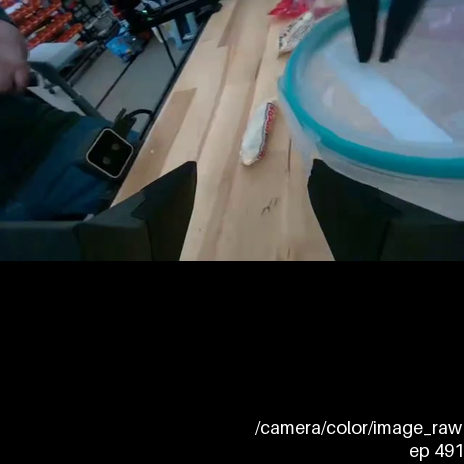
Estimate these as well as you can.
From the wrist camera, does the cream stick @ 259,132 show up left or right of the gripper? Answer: right
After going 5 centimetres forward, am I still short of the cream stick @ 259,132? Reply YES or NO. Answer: YES
